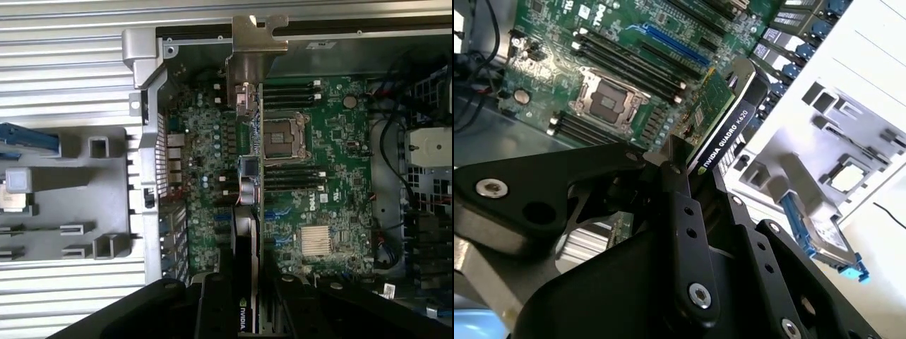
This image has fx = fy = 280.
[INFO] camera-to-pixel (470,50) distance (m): 0.374
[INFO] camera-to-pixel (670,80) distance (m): 0.384
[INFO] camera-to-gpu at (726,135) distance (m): 0.126
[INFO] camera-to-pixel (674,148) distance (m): 0.136
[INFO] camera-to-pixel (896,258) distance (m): 1.847
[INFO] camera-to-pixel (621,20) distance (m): 0.349
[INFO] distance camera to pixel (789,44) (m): 0.275
